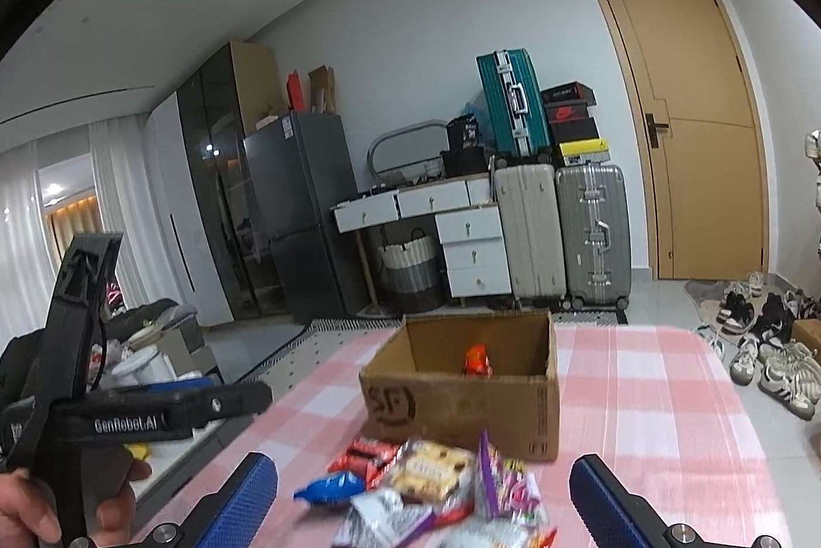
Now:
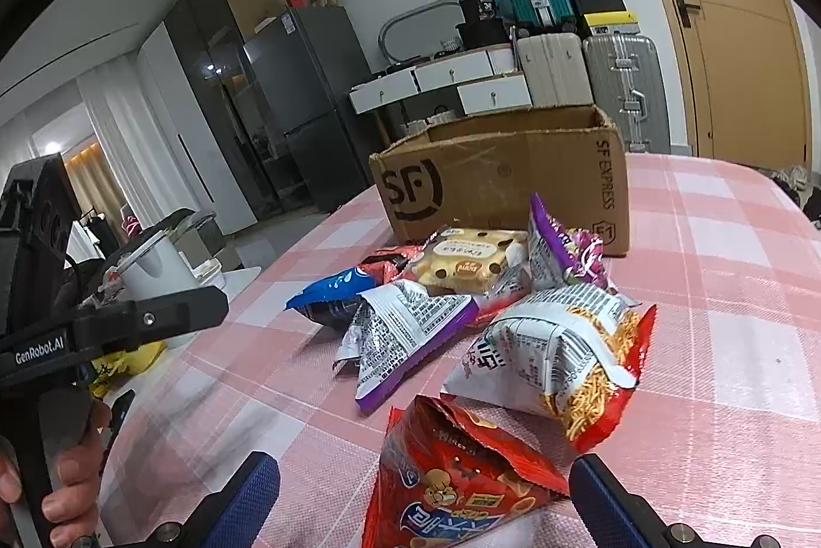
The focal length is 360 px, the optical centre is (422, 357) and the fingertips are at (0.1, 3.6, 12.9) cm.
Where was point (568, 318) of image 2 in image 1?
out of view
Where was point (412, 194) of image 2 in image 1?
[391, 408]
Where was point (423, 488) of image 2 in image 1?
out of view
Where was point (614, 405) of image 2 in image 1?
out of view
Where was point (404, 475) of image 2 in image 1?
out of view
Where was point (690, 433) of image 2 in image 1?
out of view
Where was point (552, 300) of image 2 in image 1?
[483, 535]
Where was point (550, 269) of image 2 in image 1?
[486, 504]
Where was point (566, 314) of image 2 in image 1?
out of view
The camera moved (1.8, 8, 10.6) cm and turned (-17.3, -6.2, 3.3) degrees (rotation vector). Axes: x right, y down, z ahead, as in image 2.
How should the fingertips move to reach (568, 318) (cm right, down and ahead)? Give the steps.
In image 1: out of view, so can't triangulate
Depth by eye ~ 14.1 cm
Right of the camera ~ 6.1 cm
Down from the camera ~ -1.7 cm
Offset = (right, down, depth) - fingertips = (6.1, -1.7, 14.1) - (0.1, 3.6, 12.9) = (6.0, -5.3, 1.2) cm
Would the fingertips close on that exact spot? no
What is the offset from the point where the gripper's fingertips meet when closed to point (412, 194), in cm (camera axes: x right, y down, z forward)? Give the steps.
In image 1: (391, 408)
Lens distortion: too large to triangulate
Depth by eye ~ 29.5 cm
Right of the camera ~ -0.9 cm
Down from the camera ~ -14.5 cm
Offset = (right, down, depth) - fingertips = (-0.9, -14.5, 29.5) - (0.1, 3.6, 12.9) = (-1.0, -18.1, 16.6) cm
Would the fingertips close on that exact spot? no
